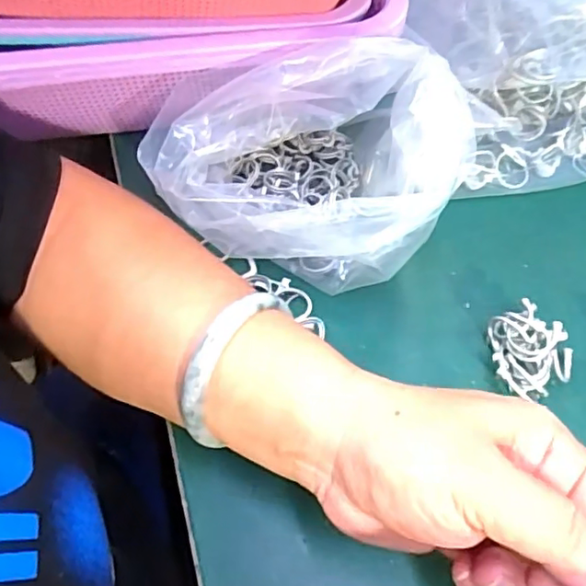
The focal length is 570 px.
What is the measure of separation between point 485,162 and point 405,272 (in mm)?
91

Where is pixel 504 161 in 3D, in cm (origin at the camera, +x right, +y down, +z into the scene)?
(13.7, -8.7, 35.6)

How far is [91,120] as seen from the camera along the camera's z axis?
1.146 ft

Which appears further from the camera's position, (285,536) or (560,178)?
(560,178)

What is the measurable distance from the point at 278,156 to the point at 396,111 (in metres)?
0.096

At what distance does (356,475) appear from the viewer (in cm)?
20.2

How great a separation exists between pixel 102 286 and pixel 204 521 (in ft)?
0.377

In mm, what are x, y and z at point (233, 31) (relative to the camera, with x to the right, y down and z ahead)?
(-33, -145, 298)

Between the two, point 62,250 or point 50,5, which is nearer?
point 62,250

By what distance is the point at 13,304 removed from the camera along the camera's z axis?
0.269 metres

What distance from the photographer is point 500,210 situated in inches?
13.97

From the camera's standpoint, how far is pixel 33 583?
0.187 meters

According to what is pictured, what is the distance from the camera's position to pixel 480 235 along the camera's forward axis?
0.346m

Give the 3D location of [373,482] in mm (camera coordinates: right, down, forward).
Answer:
(27, 60, 196)

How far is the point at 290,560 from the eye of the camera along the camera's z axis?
0.267 metres

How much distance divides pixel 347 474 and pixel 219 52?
0.717 feet

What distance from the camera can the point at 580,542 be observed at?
179 mm

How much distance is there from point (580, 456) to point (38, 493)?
183mm

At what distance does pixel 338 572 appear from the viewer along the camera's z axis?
0.870ft

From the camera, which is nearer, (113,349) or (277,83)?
(113,349)

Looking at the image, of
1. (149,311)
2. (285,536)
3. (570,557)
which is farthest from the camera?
(285,536)

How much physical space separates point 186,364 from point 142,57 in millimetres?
167

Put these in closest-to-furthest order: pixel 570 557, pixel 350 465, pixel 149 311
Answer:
pixel 570 557 → pixel 350 465 → pixel 149 311
